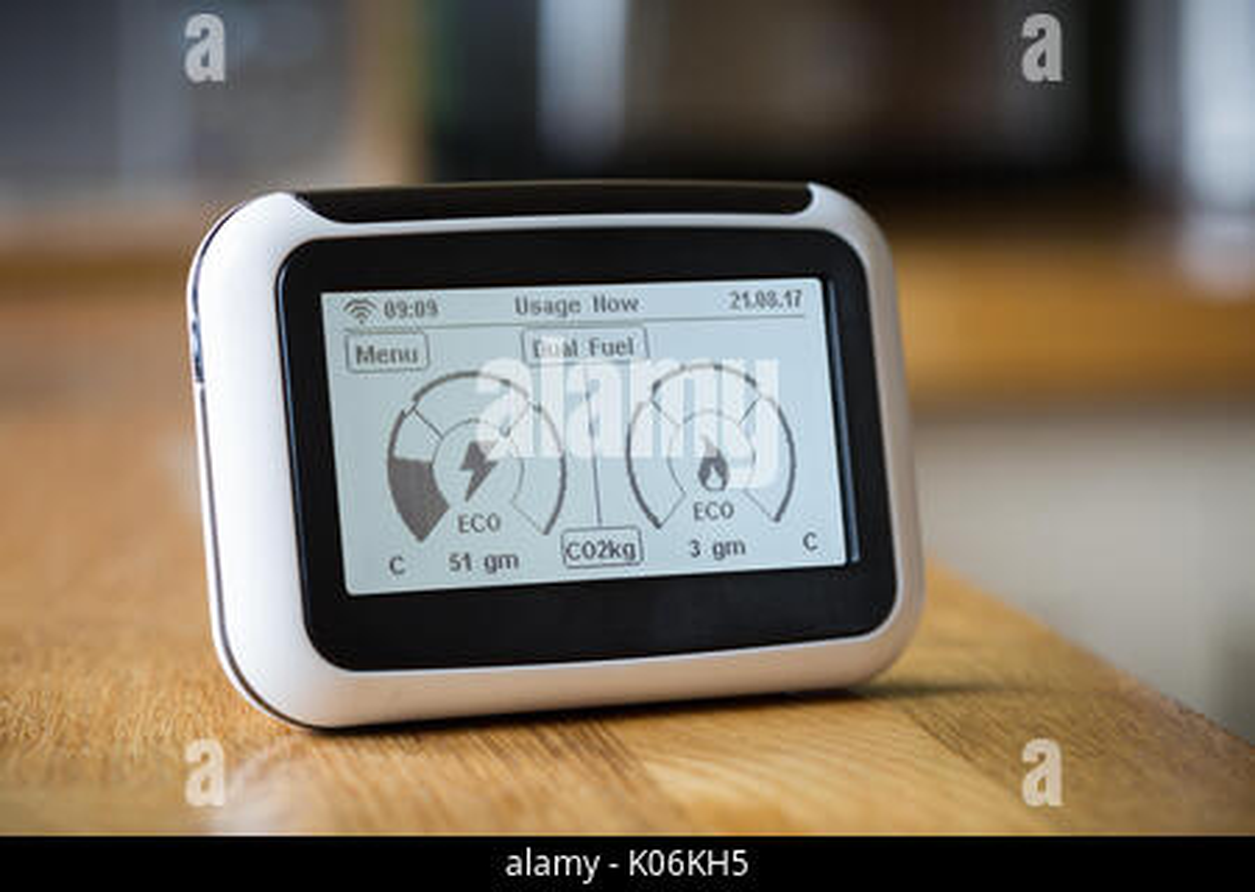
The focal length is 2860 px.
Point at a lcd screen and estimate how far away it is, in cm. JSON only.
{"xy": [584, 430], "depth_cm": 49.9}
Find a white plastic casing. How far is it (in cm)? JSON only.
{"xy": [269, 497], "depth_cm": 47.7}
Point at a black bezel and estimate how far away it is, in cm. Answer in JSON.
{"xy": [584, 603], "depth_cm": 49.4}
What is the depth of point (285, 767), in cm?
46.6
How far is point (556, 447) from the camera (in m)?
0.498
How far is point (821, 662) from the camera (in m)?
0.508
